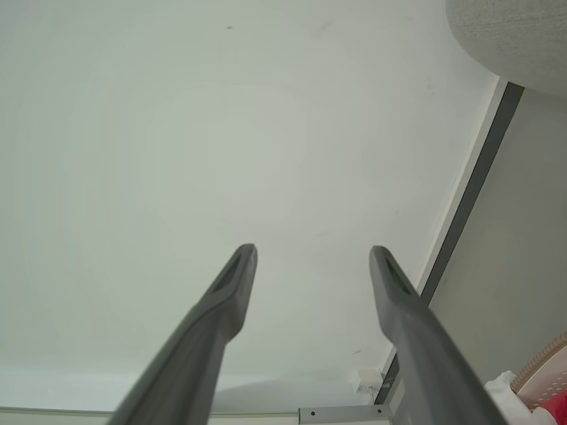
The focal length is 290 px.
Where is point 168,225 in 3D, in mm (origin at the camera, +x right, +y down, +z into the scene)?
(-275, 32, 717)

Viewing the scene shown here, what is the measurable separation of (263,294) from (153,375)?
0.785 meters

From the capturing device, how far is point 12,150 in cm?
63.2

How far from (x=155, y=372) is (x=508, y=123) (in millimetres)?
779

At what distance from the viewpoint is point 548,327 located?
0.446 metres

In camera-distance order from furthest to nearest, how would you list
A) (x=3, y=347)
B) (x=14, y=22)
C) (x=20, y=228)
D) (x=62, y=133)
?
(x=3, y=347)
(x=20, y=228)
(x=62, y=133)
(x=14, y=22)

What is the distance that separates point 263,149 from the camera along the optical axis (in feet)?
2.059

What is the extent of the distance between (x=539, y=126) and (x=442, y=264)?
1.345 ft

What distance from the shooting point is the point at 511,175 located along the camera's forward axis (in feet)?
1.888

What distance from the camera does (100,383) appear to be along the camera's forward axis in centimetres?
100.9

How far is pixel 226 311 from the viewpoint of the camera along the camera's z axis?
0.080m

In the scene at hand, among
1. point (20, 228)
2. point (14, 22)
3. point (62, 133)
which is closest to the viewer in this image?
point (14, 22)

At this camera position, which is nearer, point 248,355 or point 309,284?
point 309,284

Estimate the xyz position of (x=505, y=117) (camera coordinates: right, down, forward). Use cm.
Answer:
(47.9, -21.0, 58.1)

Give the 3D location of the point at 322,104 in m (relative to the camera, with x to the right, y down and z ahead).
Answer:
(0.076, -0.214, 0.585)

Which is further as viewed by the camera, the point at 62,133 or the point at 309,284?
the point at 309,284

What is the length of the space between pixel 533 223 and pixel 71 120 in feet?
3.053

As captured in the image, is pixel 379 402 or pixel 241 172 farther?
pixel 379 402

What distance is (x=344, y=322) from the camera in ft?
2.882

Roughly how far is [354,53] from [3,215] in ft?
2.771

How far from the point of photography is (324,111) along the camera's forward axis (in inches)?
23.23

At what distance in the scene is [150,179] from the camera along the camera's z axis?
66.3cm

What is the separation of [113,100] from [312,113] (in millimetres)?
377
